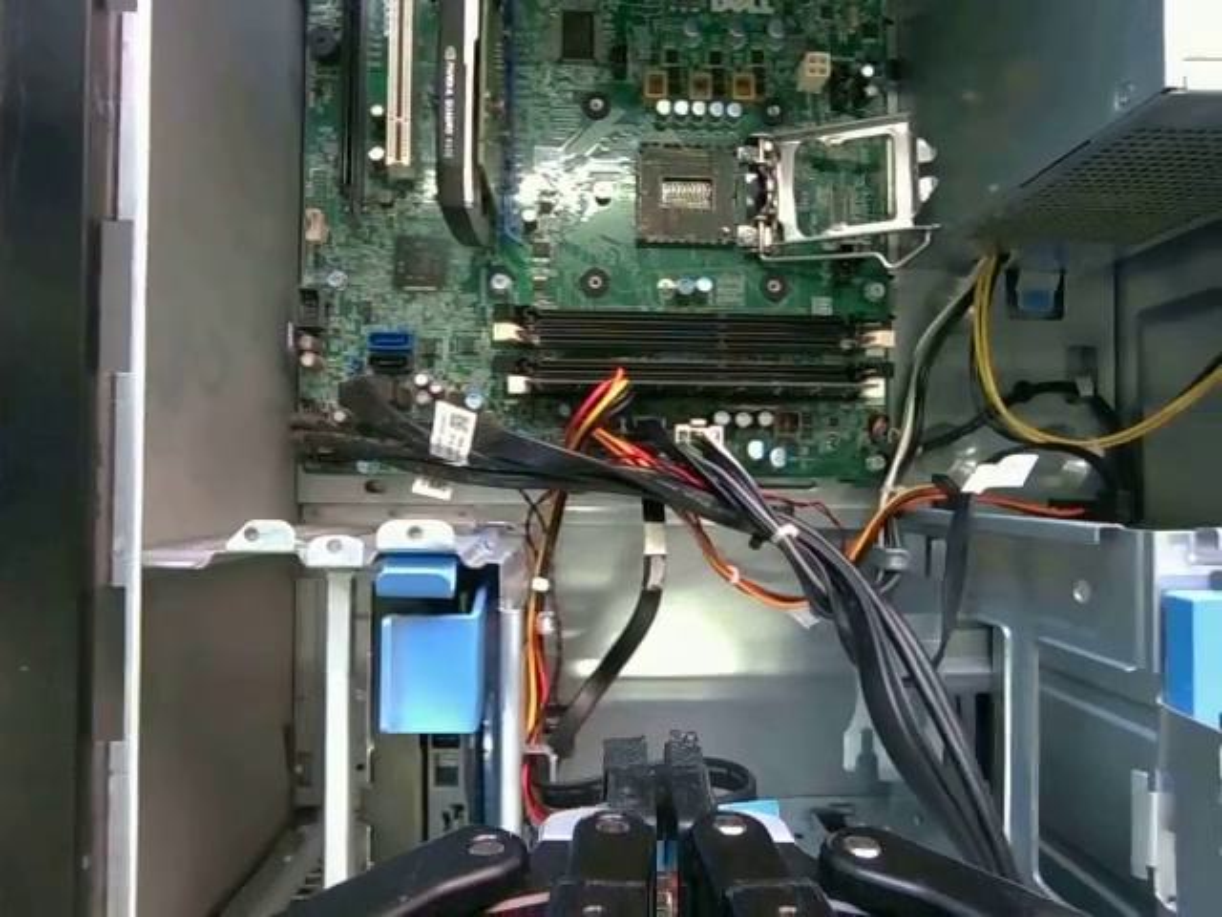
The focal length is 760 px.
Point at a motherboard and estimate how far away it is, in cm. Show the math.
Pixel: (554, 186)
Opposite edges: (303, 236), (886, 243)
Span in the image = √((886 - 303)² + (243 - 236)²) = 583 px
Physical span ≈ 23.5 cm
Distance from the camera = focal length · physical span / span in the image = 760 · 23.5 / 583 = 30.6 cm
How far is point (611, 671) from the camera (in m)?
0.29
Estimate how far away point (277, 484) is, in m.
0.29
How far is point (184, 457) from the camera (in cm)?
21.5
